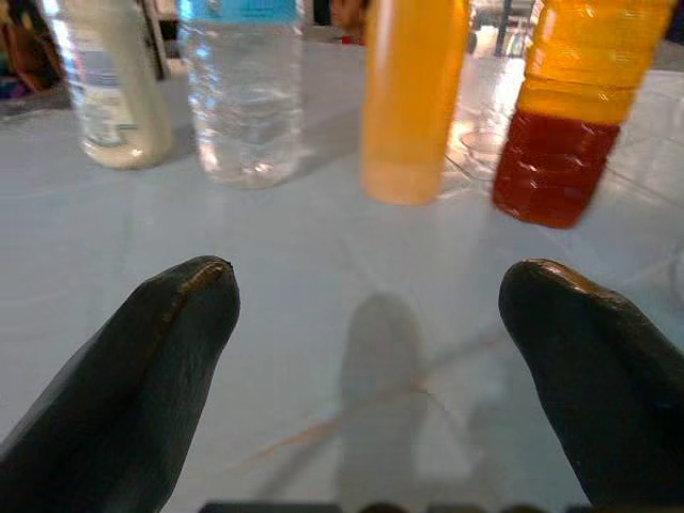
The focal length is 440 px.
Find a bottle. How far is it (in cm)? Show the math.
Position in the image: (590, 56)
Edge pixels: (521, 86), (624, 118)
Span in pixels = sqrt((624 - 521)^2 + (118 - 86)^2) = 108 px
Physical span: about 5.2 cm
Distance = focal length * physical span / span in pixels = 440 * 5.2 / 108 = 21.2 cm
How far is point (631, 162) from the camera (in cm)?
33.4
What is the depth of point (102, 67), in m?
0.257
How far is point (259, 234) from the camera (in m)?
0.235
